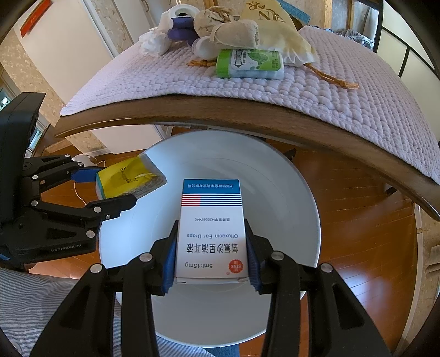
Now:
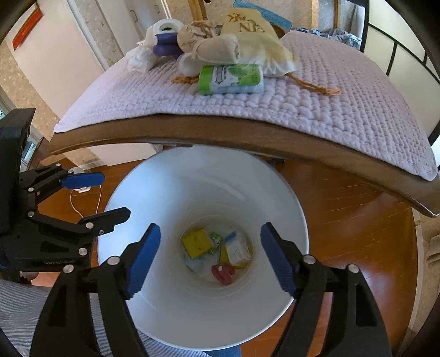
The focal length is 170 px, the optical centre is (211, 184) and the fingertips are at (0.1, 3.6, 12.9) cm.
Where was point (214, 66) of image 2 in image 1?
[233, 50]
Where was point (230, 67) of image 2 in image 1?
[250, 52]
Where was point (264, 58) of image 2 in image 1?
[284, 47]
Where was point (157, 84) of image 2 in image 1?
[171, 67]
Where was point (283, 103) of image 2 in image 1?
[304, 91]
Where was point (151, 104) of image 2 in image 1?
[165, 85]
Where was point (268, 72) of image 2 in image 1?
[287, 60]
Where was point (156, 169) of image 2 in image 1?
[165, 155]
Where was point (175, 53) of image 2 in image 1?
[190, 37]
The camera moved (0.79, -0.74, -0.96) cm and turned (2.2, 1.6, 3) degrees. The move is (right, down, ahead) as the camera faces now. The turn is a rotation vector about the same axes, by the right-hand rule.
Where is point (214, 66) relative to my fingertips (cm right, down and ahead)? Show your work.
Match in image 1: (233, 50)
Lens distortion: too large to triangulate
Depth by eye ≈ 14.2 cm
Right of the camera ≈ 0.3 cm
Down from the camera ≈ -12.1 cm
Offset = (right, down, depth) − fingertips = (0.3, -12.1, 14.2) − (0.1, 3.6, 12.9) = (0.2, -15.7, 1.3) cm
Between the fingers? no
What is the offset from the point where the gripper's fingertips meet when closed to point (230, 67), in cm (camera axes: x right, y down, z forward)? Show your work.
Match in image 1: (250, 52)
Lens distortion: too large to triangulate
Depth by eye ≈ 13.7 cm
Right of the camera ≈ 1.9 cm
Down from the camera ≈ -11.6 cm
Offset = (right, down, depth) − fingertips = (1.9, -11.6, 13.7) − (0.1, 3.6, 12.9) = (1.8, -15.2, 0.8) cm
Between the fingers? no
